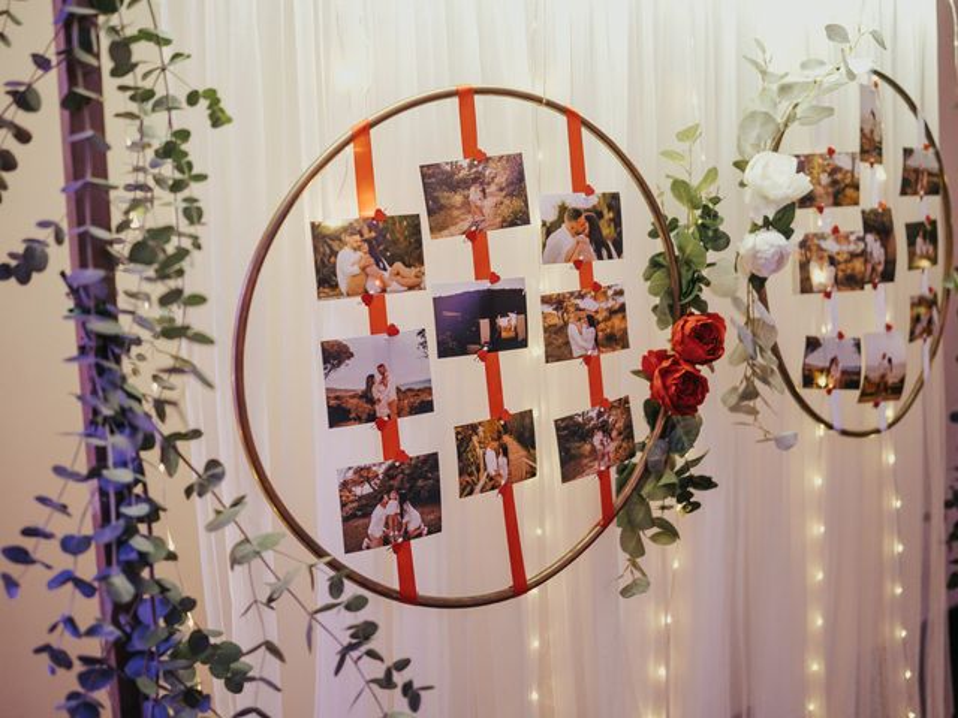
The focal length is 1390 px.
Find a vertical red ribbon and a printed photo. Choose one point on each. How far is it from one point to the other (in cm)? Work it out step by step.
Vertical red ribbon: at (490, 356), depth ~ 186.2 cm
Printed photo: at (475, 195), depth ~ 183.3 cm
Gap in the image plane ~ 21.4 cm
Depth gap = 186.2 - 183.3 = 2.9 cm
Straight-line distance = sqrt(gap in the image plane**2 + depth gap**2) = sqrt(21.4**2 + 2.9**2) = 21.6 cm
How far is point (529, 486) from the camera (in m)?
1.947
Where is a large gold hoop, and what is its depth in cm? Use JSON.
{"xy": [246, 316], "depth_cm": 167.8}
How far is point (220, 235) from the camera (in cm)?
173.1
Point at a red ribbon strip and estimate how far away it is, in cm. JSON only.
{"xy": [383, 326], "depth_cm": 178.4}
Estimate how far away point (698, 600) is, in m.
2.102
